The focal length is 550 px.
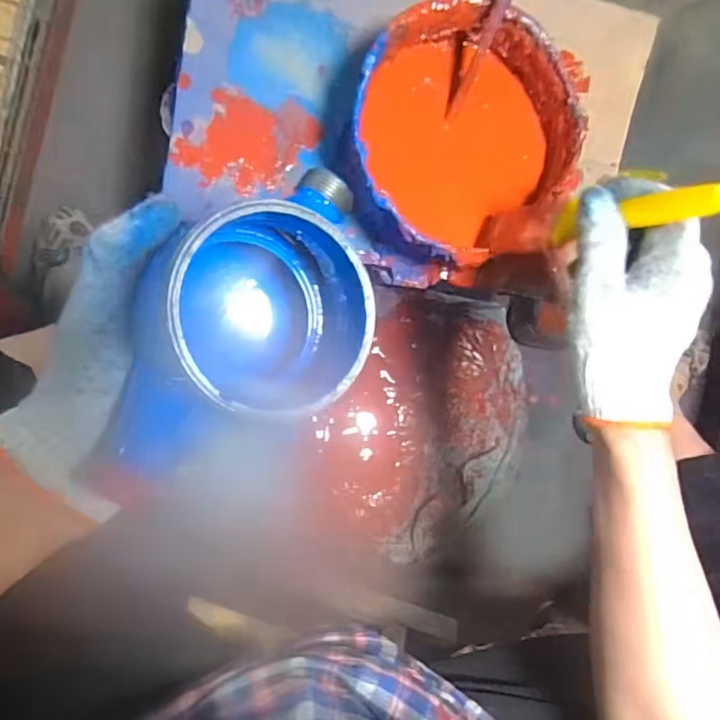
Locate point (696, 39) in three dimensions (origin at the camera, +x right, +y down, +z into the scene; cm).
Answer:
(49.4, -46.6, 83.0)

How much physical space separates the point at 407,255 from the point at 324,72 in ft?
0.522

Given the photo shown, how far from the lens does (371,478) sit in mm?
682

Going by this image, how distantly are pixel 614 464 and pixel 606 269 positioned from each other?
0.370ft

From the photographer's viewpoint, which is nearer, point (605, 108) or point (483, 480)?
point (605, 108)

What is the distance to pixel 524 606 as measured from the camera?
0.692 metres

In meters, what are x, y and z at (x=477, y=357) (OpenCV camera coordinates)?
(0.154, -0.003, 0.712)

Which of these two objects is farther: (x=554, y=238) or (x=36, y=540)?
(x=554, y=238)

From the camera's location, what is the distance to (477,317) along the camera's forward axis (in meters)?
0.705

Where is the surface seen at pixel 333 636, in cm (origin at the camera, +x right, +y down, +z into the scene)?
(-1.9, 20.0, 38.3)

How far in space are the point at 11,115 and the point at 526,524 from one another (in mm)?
741

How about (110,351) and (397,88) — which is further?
(397,88)

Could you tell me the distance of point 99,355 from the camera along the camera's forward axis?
0.220m

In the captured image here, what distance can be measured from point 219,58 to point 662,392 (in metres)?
0.408

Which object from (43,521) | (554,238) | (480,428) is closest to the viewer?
(43,521)

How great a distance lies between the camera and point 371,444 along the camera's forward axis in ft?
2.242

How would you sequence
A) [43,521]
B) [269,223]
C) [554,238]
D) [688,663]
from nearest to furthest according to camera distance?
[269,223] → [43,521] → [688,663] → [554,238]

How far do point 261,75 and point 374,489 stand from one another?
46.0 centimetres

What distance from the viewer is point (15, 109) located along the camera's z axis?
56.2 centimetres

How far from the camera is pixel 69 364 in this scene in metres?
0.220

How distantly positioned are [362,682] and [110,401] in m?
0.240

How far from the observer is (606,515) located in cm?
32.8

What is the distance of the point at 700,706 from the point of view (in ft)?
0.921
